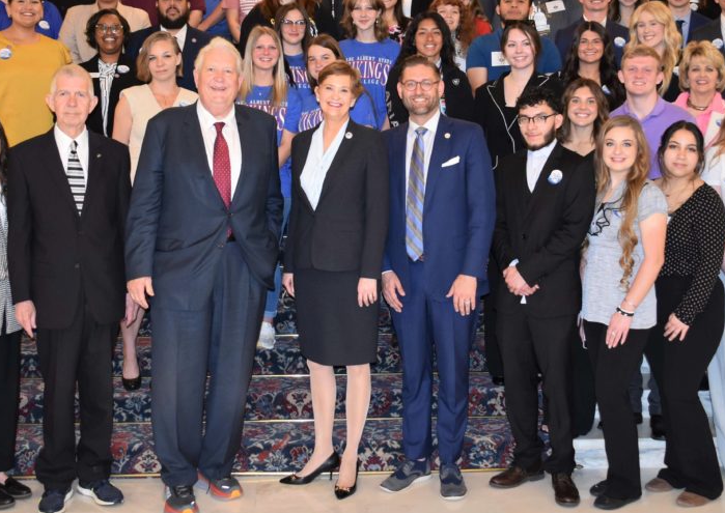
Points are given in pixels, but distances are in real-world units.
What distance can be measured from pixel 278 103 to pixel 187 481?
81.6 inches

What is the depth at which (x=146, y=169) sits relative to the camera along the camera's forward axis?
420 cm

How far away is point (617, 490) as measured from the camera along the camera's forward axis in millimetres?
4335

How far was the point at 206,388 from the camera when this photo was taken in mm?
5474

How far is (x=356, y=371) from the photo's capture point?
4452 millimetres

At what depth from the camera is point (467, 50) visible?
622 centimetres

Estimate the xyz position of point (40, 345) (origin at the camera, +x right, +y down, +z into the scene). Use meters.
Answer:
(-1.31, 0.36, 4.26)

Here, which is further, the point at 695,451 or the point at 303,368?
the point at 303,368

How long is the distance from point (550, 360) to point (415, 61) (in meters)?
1.41

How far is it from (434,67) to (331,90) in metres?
0.48

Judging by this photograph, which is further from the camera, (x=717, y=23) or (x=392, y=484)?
(x=717, y=23)

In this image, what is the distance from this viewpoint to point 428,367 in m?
4.50

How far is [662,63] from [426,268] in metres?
2.16

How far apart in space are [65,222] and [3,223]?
0.33m

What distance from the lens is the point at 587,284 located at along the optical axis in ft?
14.1

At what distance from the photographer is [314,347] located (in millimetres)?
4358

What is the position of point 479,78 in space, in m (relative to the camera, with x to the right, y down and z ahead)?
(0.68, -1.03, 5.88)

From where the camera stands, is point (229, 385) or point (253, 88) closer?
point (229, 385)

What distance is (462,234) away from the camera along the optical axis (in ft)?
14.5

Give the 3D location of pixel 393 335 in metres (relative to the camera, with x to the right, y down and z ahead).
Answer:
(0.17, 0.43, 5.67)

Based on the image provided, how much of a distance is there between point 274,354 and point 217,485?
3.77 feet
